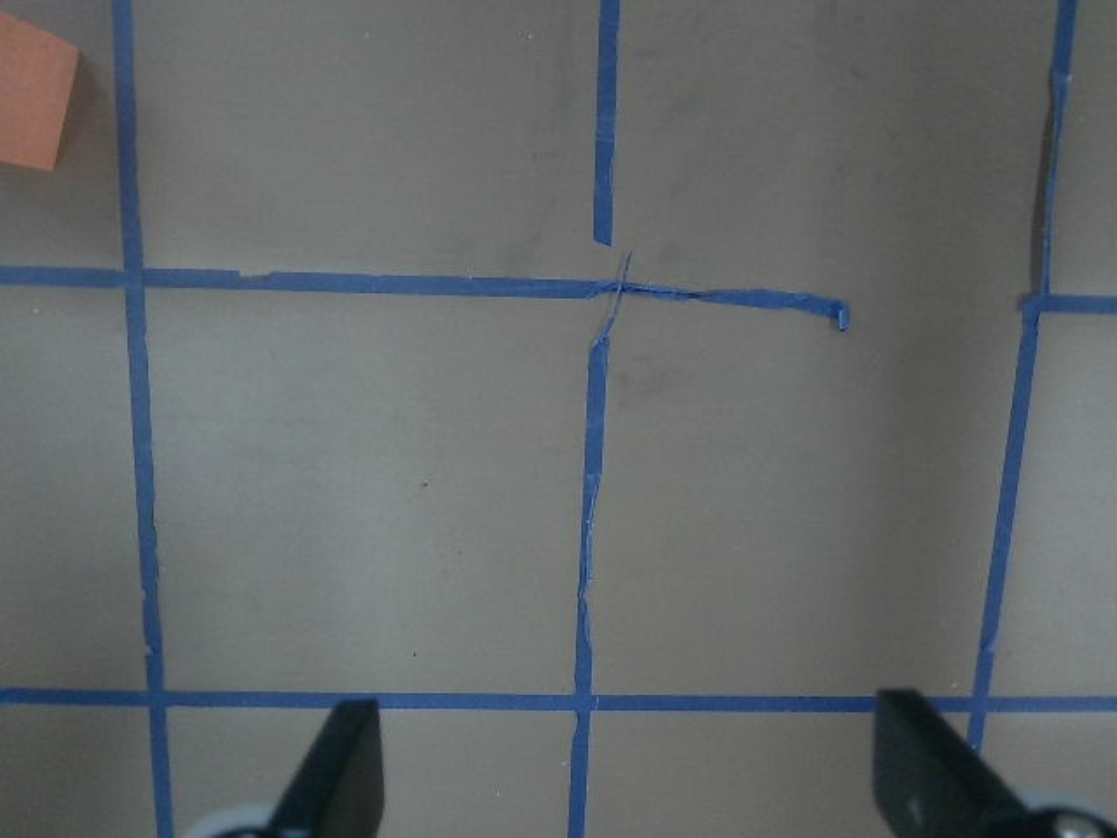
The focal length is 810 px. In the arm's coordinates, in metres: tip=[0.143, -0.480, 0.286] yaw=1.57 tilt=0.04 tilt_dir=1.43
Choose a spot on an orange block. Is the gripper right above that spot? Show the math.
Orange block: pixel (37, 60)
Going straight down, the gripper lands at: (565, 469)
Error right in the picture ≈ -0.244 m
Error up in the picture ≈ 0.209 m
Picture right, in the arm's axes = (cos(yaw), sin(yaw)) = (cos(1.57), sin(1.57)) = (0.001, 1.000)
Picture up, in the arm's axes = (-sin(yaw), cos(yaw)) = (-1.000, 0.001)
Move = error right × picture right + error up × picture up = -0.244 × (0.001, 1.000) + 0.209 × (-1.000, 0.001) = (-0.209, -0.244) m
Target = tip + move = (0.143, -0.480) + (-0.209, -0.244) = (-0.066, -0.724) m
Distance to move = √((-0.209)² + (-0.244)²) = 0.321 m
Lined up (within 0.02 m)? 0.321 ≥ 0.02, so no
